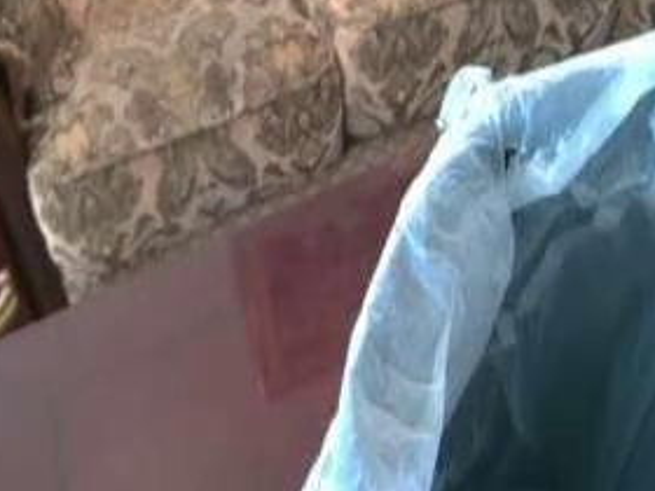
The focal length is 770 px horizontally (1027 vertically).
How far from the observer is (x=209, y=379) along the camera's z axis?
0.765 meters

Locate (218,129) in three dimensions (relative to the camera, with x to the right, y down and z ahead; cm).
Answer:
(-17.7, -13.9, 123.8)

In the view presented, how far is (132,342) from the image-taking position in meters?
0.812

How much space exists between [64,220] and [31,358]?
0.425 metres

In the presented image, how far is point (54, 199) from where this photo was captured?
1.193 metres

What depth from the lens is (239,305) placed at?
0.830 metres

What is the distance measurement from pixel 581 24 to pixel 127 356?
0.992m

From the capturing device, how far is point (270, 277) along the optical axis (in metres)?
0.854

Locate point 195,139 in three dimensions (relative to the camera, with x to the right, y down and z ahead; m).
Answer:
(-0.214, -0.127, 1.229)

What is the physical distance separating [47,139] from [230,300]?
1.773 ft

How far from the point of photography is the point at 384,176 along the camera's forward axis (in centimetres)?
92.1

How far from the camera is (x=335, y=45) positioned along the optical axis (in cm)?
130.1

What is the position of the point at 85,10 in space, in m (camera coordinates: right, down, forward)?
(-0.449, -0.325, 1.413)

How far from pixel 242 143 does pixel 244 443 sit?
612 mm

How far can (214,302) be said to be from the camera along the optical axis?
0.838m

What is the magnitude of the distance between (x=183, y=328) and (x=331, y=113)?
0.573m

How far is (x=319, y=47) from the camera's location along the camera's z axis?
1.302 metres

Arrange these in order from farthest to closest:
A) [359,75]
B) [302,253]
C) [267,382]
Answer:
[359,75] > [302,253] > [267,382]

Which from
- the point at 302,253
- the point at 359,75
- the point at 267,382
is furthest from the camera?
the point at 359,75

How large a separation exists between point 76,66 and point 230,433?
2.490 ft

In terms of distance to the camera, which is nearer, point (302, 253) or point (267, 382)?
point (267, 382)
